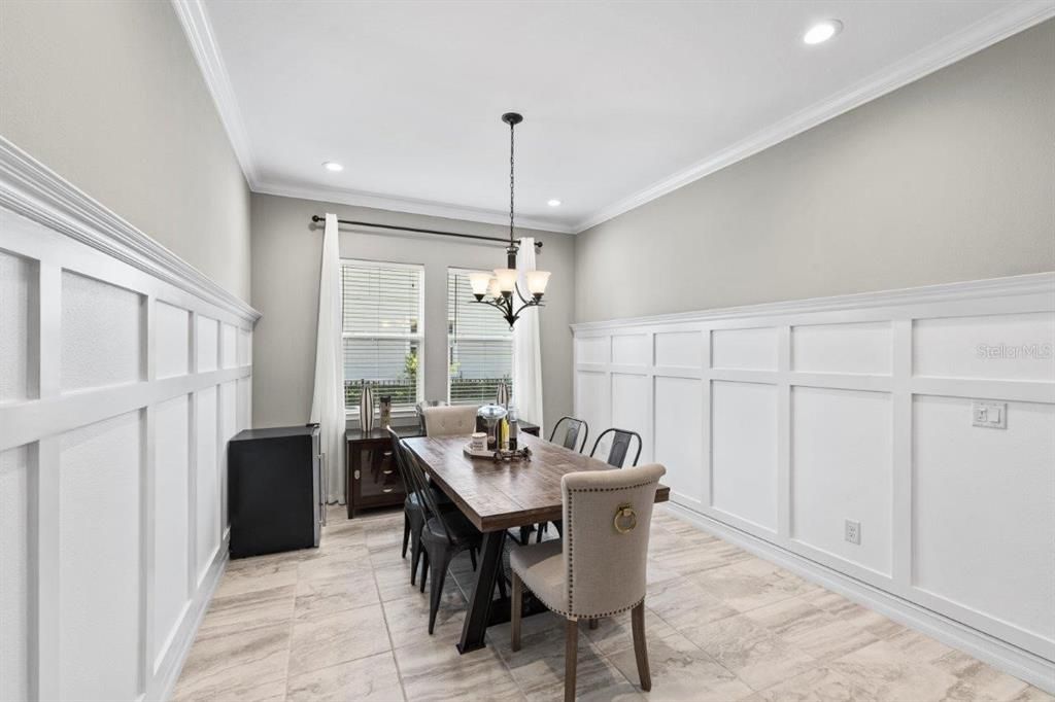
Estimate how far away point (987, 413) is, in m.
2.217
